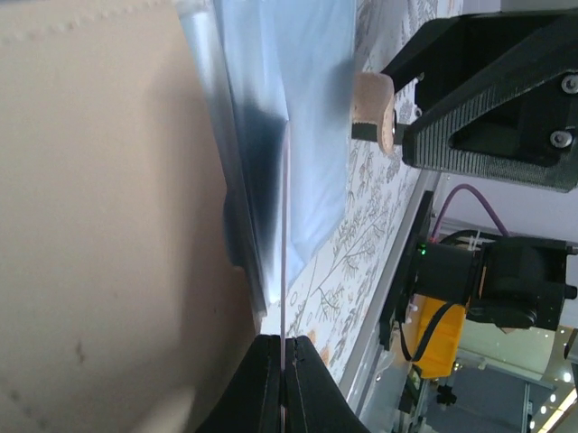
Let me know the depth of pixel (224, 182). 9.7 cm
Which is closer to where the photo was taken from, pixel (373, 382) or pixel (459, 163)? pixel (459, 163)
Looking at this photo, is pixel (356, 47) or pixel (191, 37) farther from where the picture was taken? pixel (356, 47)
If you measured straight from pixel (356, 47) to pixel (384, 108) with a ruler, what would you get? 4.0 cm
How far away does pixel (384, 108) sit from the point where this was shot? 16.0 cm
